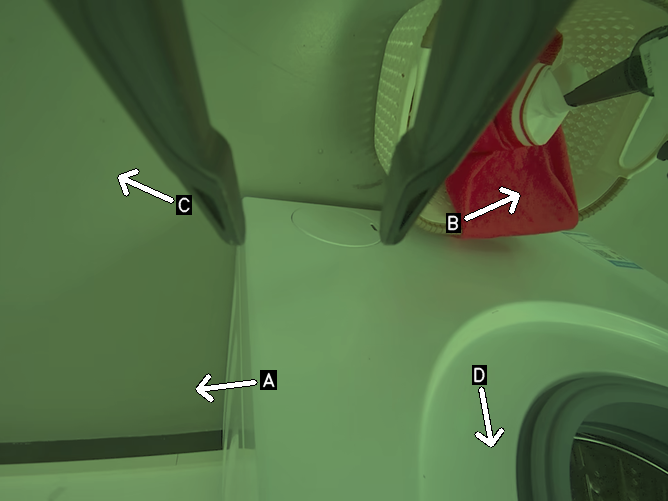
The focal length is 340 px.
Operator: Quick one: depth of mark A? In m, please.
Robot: 0.665 m.
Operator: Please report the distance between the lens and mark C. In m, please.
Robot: 0.417 m.
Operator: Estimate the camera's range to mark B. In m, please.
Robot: 0.422 m.
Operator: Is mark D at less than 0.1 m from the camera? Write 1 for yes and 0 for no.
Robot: 0
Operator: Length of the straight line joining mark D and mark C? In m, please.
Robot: 0.475 m.
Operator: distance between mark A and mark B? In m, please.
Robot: 0.646 m.
